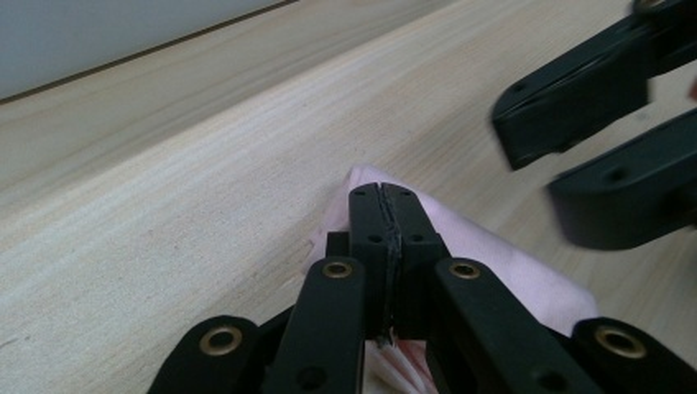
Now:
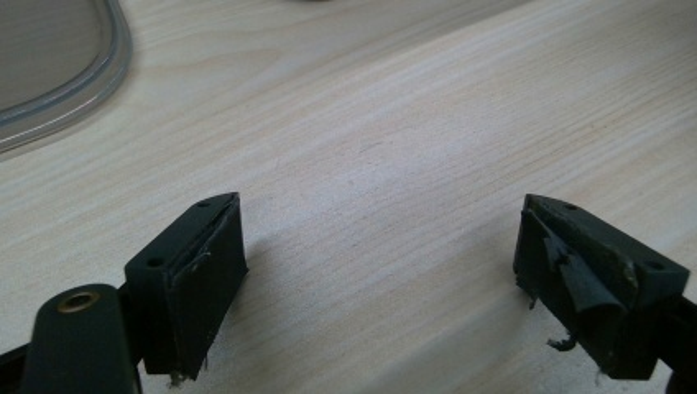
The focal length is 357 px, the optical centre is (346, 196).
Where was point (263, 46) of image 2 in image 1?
out of view
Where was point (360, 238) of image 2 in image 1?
out of view
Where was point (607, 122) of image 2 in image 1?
[303, 256]
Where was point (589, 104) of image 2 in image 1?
[288, 234]
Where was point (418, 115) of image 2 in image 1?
[75, 286]
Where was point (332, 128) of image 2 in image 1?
out of view
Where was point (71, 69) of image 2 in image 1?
out of view
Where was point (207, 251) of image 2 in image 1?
on the gripper
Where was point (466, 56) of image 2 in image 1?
[155, 186]
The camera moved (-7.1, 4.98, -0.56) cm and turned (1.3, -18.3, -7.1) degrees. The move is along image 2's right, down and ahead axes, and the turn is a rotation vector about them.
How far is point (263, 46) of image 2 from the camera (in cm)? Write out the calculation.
Same point in image 1: out of view, so can't triangulate
Depth ≈ 14.6 cm
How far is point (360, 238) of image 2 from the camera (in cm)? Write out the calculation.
Same point in image 1: out of view, so can't triangulate
Depth ≈ 10.5 cm
